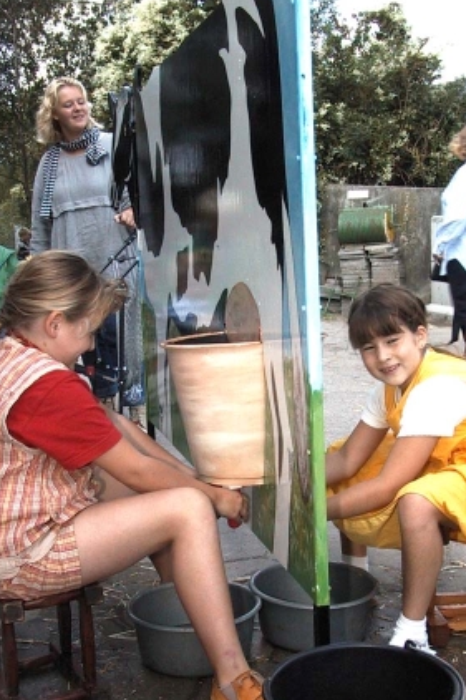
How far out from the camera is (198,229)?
10.8ft

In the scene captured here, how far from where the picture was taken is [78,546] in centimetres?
246

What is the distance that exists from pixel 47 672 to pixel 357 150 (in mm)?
12684

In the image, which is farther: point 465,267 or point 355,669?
point 465,267

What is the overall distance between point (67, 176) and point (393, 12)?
39.7 feet

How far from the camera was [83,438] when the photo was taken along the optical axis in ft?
7.76

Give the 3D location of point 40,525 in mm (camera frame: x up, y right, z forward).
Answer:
(-446, -490, 2444)

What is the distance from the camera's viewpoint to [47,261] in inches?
102

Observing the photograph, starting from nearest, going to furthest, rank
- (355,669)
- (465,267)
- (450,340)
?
(355,669), (465,267), (450,340)

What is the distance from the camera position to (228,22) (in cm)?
276

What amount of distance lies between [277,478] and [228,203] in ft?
2.83

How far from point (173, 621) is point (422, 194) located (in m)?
10.5

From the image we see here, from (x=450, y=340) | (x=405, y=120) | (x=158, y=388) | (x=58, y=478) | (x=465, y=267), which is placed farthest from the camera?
(x=405, y=120)

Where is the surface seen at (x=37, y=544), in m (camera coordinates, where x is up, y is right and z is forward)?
(-0.49, -0.50, 2.43)

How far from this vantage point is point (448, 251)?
22.9 ft

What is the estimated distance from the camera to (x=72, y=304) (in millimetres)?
2537

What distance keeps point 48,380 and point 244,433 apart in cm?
58

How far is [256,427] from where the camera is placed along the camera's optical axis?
105 inches

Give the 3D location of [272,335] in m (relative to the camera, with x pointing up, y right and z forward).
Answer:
(0.04, 0.10, 2.51)

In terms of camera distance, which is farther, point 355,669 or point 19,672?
point 19,672

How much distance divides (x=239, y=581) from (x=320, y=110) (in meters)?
12.6

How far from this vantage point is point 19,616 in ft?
7.97

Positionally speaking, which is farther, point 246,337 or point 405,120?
point 405,120
